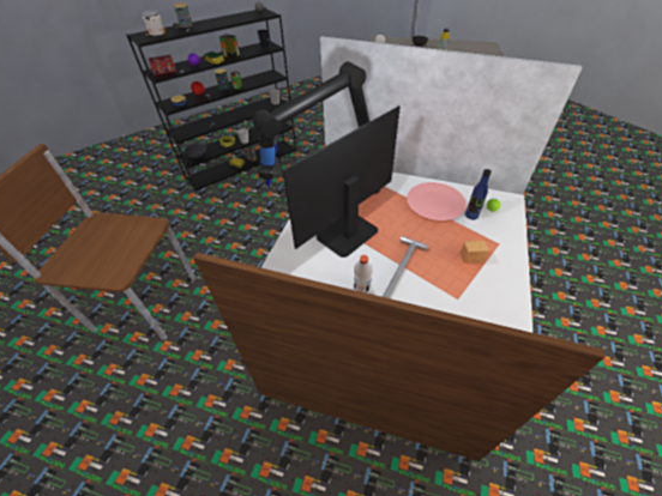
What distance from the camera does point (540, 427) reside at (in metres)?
1.517

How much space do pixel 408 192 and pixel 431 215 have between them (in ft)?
0.552

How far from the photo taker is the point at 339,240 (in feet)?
4.663

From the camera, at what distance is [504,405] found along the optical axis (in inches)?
40.14

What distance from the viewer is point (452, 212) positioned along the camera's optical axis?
59.42 inches

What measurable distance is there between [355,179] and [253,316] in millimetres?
570

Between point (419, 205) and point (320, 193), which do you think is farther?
point (419, 205)

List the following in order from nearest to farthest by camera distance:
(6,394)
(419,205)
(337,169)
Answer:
(337,169) → (419,205) → (6,394)

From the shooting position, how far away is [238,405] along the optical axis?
5.392 feet

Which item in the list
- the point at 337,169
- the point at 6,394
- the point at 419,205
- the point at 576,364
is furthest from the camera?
the point at 6,394

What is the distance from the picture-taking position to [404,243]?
140.6 centimetres

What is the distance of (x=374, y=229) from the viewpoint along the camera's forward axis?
145.6cm

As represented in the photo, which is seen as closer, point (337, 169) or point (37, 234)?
point (337, 169)

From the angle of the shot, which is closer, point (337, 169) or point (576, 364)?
point (576, 364)

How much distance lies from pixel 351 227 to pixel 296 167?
42.7 cm

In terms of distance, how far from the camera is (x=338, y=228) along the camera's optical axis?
1467 millimetres

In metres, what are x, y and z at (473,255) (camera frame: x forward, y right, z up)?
(1.301, 0.531, -0.026)

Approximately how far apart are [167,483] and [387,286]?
46.42 inches

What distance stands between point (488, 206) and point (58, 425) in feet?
6.853

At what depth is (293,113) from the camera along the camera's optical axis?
1146 mm

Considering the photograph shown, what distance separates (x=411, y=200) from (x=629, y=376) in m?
1.364

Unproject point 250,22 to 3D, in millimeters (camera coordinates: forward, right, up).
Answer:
(2216, -486, 1383)

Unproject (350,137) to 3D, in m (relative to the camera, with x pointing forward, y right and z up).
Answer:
(1.134, 0.066, 0.355)
